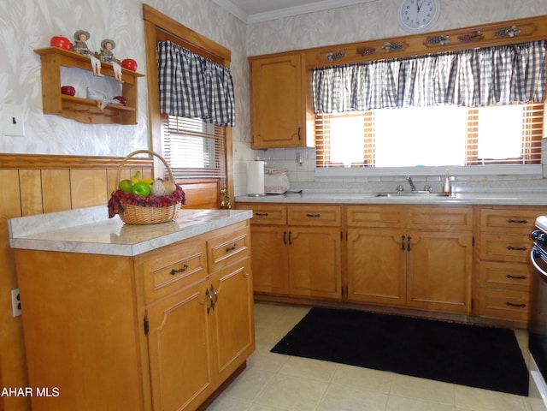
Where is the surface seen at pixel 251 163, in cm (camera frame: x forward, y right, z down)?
(356, -19, -37)

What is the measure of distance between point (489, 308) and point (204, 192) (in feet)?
7.29

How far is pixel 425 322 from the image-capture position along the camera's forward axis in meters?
2.95

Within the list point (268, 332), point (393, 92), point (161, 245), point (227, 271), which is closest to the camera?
point (161, 245)

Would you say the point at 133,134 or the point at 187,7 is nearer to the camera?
the point at 133,134

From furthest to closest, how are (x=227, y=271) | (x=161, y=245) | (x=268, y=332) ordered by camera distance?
1. (x=268, y=332)
2. (x=227, y=271)
3. (x=161, y=245)

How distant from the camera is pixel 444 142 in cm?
341

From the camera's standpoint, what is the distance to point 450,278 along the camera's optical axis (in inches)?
114

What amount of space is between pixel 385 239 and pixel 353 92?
4.37ft

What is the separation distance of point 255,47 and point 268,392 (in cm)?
294

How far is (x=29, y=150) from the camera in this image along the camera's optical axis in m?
1.74

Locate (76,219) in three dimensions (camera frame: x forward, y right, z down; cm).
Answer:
(192, -94, 7)

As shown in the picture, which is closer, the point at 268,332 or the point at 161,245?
the point at 161,245

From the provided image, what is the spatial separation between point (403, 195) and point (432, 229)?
1.80 feet

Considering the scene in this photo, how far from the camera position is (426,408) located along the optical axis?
6.39 feet

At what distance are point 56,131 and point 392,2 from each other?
2774 millimetres

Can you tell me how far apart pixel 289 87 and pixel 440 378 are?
2.56m

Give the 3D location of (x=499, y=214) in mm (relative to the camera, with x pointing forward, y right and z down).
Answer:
(2729, 1531, 61)

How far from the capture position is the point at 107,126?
7.11 feet

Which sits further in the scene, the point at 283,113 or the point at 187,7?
the point at 283,113

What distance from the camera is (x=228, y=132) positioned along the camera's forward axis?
3402 millimetres

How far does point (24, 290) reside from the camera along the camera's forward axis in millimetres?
1607

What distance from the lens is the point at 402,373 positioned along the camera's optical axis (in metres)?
2.25
